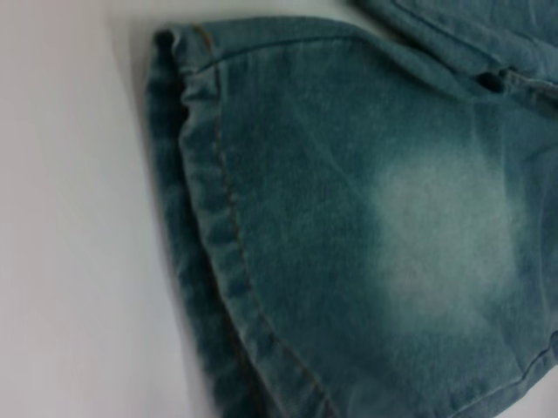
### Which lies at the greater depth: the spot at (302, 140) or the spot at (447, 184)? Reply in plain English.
The spot at (447, 184), I'd say.

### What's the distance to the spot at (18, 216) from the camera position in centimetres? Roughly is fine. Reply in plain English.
It's roughly 13 cm from the lens.

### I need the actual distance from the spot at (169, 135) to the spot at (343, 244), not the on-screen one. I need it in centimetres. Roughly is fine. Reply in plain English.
My estimate is 9 cm.

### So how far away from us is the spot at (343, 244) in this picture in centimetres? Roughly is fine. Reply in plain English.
The camera is 22 cm from the spot at (343, 244).

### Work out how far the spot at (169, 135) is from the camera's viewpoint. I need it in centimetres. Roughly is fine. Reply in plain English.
The depth is 16 cm.

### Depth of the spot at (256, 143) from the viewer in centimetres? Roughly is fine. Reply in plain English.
About 18 cm.

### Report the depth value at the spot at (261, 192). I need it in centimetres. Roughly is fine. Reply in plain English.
That's 19 cm.

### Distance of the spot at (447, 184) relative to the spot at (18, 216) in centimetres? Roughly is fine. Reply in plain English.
Estimated: 22 cm.

